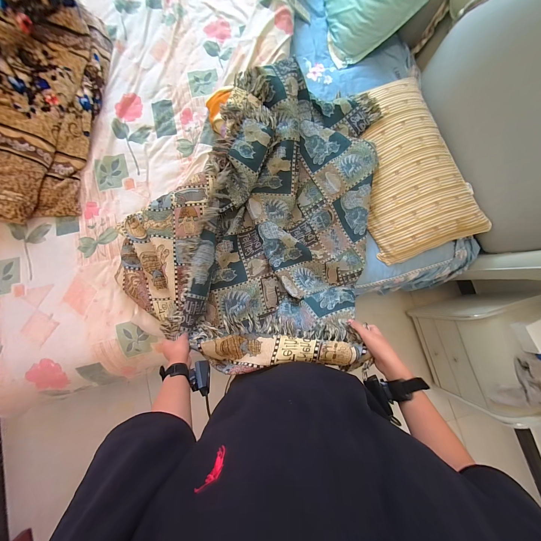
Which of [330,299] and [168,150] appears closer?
[330,299]

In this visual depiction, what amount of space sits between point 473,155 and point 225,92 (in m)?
0.923

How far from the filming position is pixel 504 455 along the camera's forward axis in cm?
121.5

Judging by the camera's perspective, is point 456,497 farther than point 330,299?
No

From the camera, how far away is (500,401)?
2.947ft

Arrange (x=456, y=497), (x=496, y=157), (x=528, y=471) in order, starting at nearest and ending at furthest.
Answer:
(x=456, y=497), (x=496, y=157), (x=528, y=471)

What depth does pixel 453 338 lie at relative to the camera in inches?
40.09

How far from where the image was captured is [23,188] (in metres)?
0.768

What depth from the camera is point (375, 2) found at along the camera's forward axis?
87.2cm

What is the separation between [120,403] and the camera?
1284 mm

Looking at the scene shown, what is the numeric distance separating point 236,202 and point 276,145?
226 mm

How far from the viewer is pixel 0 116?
77.5cm

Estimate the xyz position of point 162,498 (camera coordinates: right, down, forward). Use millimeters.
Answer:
(-82, 174, 179)

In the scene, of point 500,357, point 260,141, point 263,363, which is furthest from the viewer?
point 500,357

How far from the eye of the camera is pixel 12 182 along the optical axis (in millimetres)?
755

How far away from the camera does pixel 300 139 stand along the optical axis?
0.813 metres

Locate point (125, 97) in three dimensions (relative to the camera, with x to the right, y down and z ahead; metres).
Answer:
(-0.551, -0.658, 0.894)

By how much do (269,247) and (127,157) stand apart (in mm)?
640

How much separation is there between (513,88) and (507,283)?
0.812m

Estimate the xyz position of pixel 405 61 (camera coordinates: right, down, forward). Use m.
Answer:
(0.558, -0.864, 0.968)

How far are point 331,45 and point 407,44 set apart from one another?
0.312 m

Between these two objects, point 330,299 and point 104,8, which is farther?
point 104,8

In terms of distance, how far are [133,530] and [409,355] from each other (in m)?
1.546
